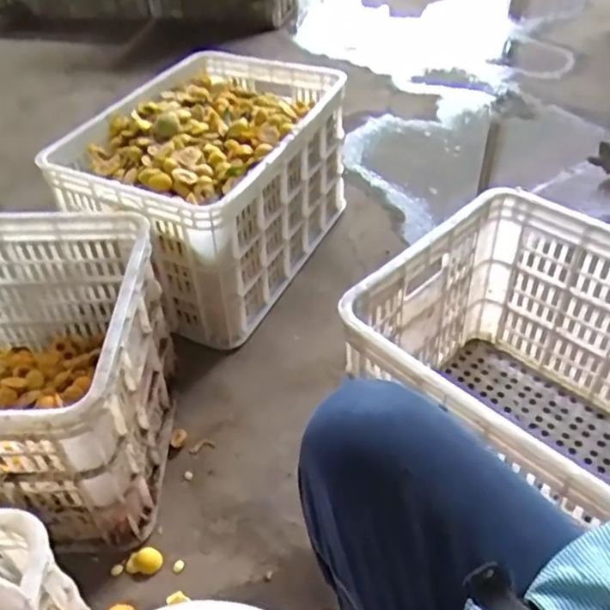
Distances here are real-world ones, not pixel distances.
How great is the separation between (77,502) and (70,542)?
9.7 cm

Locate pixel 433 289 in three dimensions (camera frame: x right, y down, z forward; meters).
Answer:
(0.178, -0.021, 0.835)

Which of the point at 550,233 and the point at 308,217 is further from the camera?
the point at 308,217

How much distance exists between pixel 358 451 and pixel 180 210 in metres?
0.55

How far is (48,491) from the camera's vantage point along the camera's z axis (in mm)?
693

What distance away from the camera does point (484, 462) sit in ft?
1.27

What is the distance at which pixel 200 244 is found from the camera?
2.952 feet

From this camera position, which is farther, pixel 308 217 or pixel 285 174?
pixel 308 217

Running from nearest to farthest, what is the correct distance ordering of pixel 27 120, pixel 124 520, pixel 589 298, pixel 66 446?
pixel 66 446 → pixel 124 520 → pixel 589 298 → pixel 27 120

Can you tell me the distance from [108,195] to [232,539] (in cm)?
51.5

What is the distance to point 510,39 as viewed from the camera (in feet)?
6.66

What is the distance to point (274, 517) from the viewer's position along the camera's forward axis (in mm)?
807

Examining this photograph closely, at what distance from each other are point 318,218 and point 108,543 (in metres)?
0.71

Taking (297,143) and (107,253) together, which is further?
(297,143)

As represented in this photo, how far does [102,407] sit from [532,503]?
0.43 metres

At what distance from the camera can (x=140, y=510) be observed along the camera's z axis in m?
0.77

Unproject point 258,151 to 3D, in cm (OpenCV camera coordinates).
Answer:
(-7.6, -24.7, 97.5)

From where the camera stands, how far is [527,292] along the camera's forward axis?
0.91 m

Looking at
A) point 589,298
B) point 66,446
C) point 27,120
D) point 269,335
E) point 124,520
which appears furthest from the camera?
point 27,120

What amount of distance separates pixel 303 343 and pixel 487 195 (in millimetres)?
398

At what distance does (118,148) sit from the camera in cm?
102.5

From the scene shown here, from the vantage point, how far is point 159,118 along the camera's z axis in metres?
1.03

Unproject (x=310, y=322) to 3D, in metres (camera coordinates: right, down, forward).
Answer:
(0.010, 0.032, 1.096)
